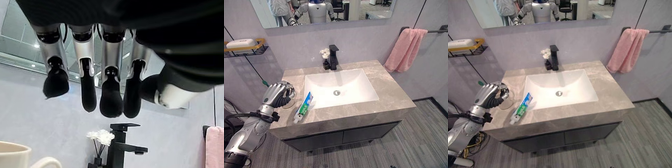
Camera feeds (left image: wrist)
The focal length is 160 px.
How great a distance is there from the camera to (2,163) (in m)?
0.107

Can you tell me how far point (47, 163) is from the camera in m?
0.167

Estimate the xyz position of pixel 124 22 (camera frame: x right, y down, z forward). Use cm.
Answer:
(0.5, -2.5, 6.6)

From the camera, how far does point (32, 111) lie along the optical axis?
0.485 m

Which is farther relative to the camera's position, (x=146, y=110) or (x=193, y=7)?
(x=146, y=110)

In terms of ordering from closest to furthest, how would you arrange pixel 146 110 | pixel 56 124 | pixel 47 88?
pixel 47 88 → pixel 56 124 → pixel 146 110

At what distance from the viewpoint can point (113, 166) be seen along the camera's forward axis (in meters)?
0.522

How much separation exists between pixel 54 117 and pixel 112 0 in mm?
514

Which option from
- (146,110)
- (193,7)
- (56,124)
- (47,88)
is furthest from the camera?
(146,110)

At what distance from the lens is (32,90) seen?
497 mm

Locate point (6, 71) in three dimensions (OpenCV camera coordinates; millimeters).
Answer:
(-321, -37, 470)

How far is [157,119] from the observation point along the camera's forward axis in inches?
29.91

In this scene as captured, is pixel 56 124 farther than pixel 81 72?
Yes

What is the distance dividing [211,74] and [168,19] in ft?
0.111

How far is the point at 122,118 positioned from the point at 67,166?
10.80 inches

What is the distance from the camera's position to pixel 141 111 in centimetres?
72.8

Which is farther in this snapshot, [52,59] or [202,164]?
[202,164]

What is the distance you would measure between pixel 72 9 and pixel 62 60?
6.1cm

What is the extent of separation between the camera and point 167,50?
68 mm

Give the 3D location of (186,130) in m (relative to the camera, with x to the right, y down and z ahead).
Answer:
(0.373, 0.234, 0.834)

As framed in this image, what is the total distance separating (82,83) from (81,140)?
46.2 centimetres

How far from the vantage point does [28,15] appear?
7.7 cm

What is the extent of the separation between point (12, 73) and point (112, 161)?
1.395 ft
